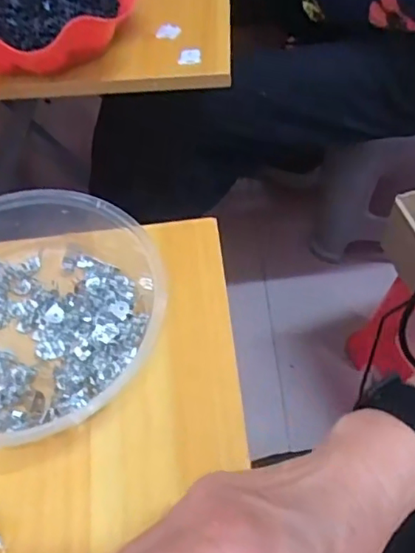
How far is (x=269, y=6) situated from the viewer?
694 mm

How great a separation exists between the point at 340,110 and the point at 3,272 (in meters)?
0.43

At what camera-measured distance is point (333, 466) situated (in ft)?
0.86

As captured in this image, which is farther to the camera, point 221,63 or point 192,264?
point 221,63

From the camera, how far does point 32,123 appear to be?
82.8cm

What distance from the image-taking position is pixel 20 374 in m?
0.37

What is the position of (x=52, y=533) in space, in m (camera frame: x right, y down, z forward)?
(-0.089, 0.147, 0.318)

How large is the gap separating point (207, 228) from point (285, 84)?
0.30m

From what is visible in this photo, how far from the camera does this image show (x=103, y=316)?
0.39 m

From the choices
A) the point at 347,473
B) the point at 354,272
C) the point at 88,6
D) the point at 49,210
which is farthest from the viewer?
the point at 354,272

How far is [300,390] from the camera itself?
0.90 m

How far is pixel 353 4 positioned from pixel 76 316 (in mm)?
475

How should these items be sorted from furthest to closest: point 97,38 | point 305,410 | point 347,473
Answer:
point 305,410, point 97,38, point 347,473

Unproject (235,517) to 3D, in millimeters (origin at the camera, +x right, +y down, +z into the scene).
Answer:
(11, 97, 228)

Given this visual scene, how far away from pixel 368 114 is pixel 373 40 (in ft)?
0.25

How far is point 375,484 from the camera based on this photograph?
254 millimetres

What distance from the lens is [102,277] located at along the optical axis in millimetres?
410

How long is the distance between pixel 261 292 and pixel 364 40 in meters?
0.45

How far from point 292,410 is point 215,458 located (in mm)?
549

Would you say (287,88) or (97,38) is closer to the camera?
(97,38)

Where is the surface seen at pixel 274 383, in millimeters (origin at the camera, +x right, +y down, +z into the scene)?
(103, 167, 897)

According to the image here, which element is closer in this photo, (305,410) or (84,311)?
(84,311)

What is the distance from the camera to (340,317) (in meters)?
0.97
